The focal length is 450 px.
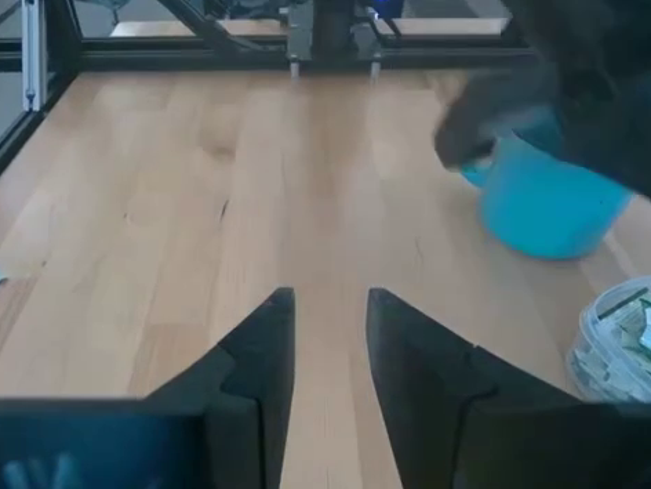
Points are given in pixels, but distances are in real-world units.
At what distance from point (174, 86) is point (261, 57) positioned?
124mm

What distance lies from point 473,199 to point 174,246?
0.891 feet

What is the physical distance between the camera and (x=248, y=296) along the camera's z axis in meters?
0.328

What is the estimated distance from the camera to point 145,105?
0.525 meters

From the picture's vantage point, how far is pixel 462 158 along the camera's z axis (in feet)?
0.721

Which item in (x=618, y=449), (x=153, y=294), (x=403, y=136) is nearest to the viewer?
(x=618, y=449)

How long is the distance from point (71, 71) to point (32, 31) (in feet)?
0.236

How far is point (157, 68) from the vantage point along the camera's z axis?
59.6 cm

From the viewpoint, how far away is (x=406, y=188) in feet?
1.415

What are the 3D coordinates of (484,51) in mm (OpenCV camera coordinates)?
(219, -266, 637)

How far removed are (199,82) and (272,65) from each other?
0.338 feet

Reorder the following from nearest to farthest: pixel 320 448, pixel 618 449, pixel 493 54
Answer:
1. pixel 618 449
2. pixel 320 448
3. pixel 493 54

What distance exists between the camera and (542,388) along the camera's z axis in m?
0.065

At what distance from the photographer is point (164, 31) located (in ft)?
2.127

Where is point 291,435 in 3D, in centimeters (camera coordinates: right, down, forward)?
(-2.0, 11.0, 25.8)

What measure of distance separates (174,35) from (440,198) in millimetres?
464

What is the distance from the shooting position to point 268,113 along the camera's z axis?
522 mm

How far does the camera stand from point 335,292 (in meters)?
0.337

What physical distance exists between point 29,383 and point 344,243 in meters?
0.245

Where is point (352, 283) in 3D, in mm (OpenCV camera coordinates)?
(19, 30, 344)

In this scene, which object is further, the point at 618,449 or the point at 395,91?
the point at 395,91

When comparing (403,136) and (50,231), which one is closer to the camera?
(50,231)

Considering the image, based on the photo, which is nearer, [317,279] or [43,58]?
[317,279]
